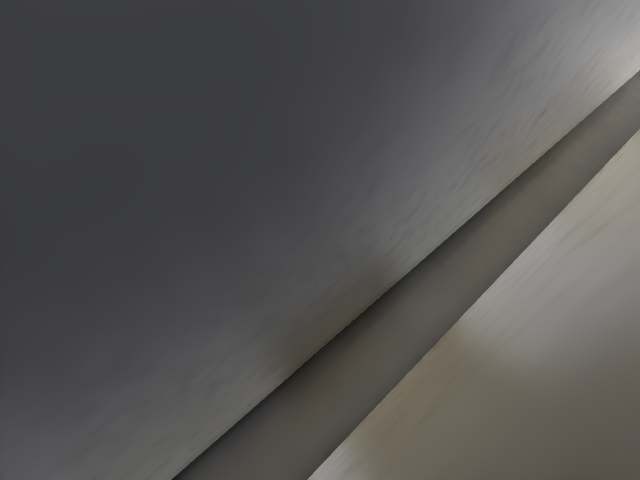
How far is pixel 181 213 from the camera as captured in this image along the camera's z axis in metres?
0.131

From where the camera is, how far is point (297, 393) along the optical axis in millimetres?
466

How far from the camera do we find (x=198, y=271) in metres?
0.164

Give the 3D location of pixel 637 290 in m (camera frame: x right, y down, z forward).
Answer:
(0.038, 0.006, 0.044)

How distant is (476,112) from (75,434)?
1.072 feet

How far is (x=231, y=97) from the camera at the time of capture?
4.41 inches

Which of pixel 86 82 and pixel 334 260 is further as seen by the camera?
pixel 334 260

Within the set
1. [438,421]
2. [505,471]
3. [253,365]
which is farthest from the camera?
[253,365]

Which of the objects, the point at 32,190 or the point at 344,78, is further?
the point at 344,78

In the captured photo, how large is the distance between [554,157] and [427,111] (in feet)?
2.275

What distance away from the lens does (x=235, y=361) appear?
0.284 metres

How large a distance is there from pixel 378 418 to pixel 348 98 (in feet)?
0.667

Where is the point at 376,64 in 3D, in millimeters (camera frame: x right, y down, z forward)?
(23, -72, 152)

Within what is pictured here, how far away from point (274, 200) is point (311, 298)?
159 mm

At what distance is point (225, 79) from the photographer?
0.106 meters

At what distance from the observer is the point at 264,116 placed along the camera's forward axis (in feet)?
0.417

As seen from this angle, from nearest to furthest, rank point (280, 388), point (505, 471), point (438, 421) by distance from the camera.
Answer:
point (505, 471) → point (438, 421) → point (280, 388)

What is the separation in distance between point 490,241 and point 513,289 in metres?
0.481

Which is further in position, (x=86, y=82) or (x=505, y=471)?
(x=86, y=82)

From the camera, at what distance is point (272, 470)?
0.419 meters

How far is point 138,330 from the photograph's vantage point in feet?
0.533

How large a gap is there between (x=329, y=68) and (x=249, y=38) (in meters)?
0.039

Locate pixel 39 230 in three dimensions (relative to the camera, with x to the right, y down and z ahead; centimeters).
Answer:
(-7.4, -0.3, 9.8)
